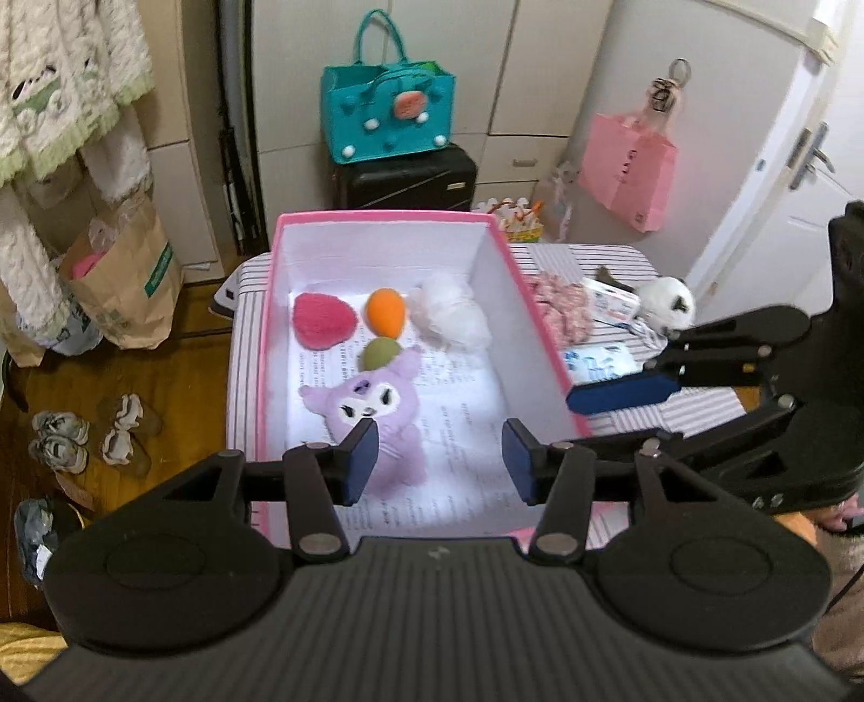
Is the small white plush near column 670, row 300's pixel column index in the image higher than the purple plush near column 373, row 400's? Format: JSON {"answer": "yes"}
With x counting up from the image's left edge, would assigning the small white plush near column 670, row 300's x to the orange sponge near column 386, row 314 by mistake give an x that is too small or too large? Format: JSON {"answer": "too large"}
